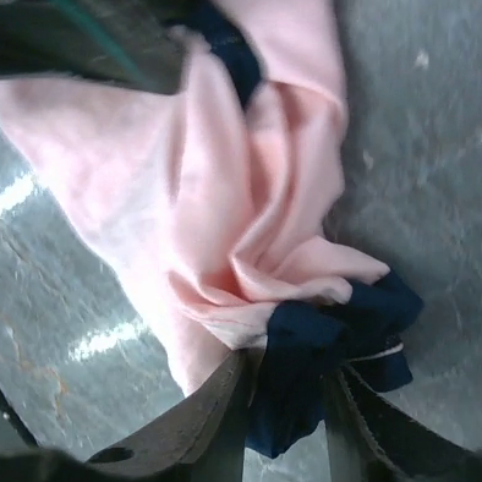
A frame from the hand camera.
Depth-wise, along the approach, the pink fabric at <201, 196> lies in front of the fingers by 0.4 in.
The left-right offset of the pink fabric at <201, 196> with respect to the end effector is 0.8 in left.
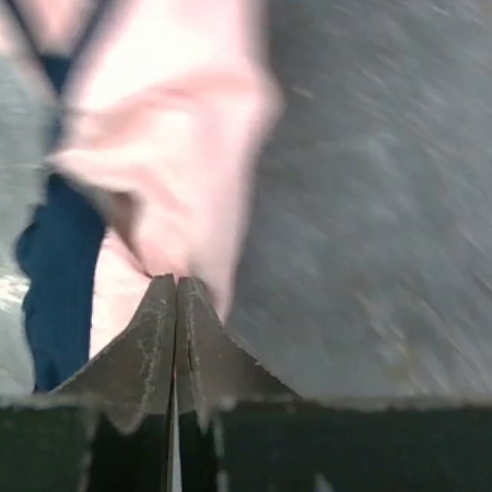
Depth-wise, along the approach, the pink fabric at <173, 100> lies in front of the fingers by 1.7 in.
